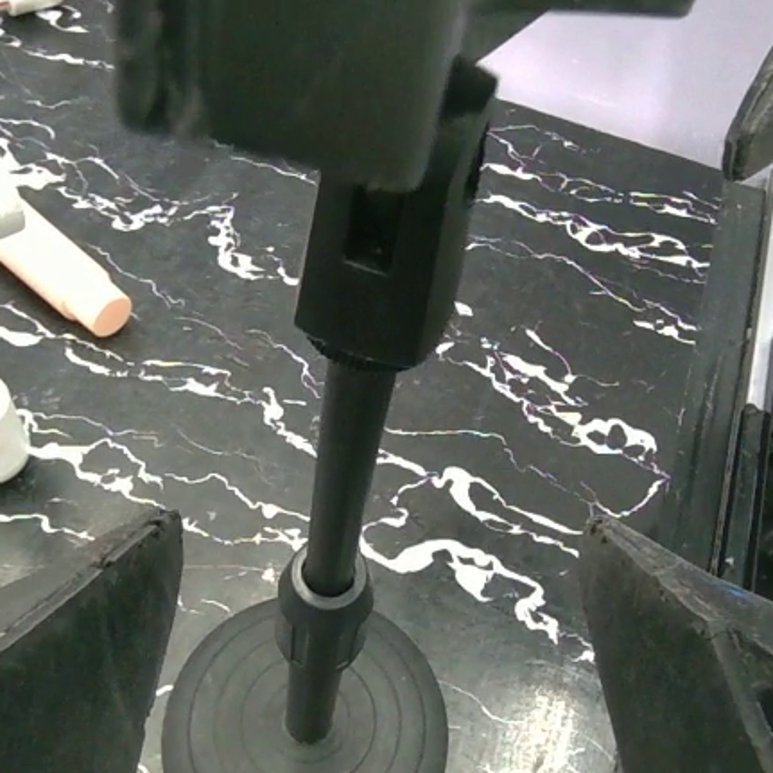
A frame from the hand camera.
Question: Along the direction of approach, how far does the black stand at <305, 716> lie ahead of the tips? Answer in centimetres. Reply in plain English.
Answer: Moving straight along its axis, the tool tip reaches the level of the black stand at <305, 716> after 0.9 cm.

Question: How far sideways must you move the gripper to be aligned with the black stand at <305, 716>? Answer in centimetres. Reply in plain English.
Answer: Measured left/right from the fingertips, the black stand at <305, 716> sits 2.5 cm left.

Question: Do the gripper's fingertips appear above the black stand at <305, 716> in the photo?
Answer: Yes.

